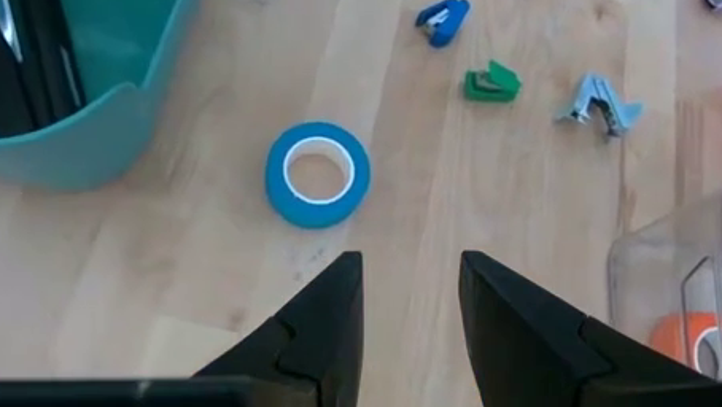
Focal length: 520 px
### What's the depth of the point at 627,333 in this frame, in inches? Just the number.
13.7

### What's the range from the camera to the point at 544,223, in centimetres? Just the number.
35.5

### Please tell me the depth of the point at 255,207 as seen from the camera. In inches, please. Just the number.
12.5

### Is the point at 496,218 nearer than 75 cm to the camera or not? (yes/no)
Yes.

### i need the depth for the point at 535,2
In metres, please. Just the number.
0.406

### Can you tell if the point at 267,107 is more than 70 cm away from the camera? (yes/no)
No.

